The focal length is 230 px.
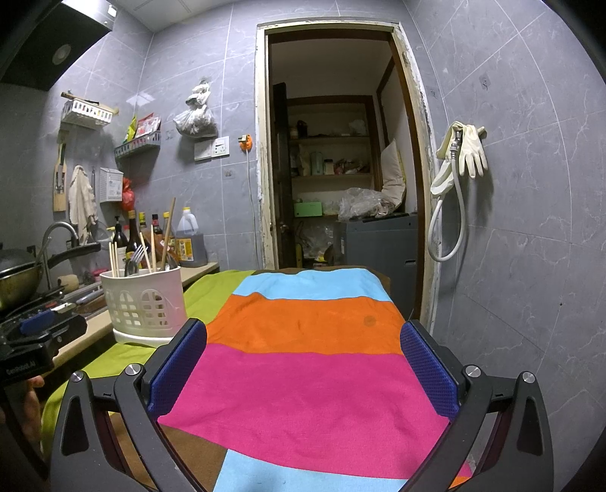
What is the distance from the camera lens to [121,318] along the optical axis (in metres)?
0.300

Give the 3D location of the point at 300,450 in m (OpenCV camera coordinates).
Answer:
(0.000, 0.167, 0.144)

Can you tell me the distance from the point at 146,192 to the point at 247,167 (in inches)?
21.91

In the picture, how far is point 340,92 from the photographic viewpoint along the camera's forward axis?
73.49 inches

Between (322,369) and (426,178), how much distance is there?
92.5 cm

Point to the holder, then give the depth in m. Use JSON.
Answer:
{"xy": [144, 299], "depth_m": 0.295}

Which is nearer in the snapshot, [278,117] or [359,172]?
[278,117]

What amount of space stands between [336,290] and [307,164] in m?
1.847

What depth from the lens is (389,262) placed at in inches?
50.68

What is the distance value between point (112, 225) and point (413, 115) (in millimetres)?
1524

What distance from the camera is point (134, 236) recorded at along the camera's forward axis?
2.619ft

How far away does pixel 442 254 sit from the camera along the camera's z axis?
2.878 ft

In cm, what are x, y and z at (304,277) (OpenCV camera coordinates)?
(1.1, 6.5, 60.4)

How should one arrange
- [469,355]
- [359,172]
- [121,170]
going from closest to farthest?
1. [469,355]
2. [121,170]
3. [359,172]

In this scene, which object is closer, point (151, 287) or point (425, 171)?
point (151, 287)

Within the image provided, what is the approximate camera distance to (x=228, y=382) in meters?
0.243

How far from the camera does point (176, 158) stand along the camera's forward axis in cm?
91.4

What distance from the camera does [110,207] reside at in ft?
2.723
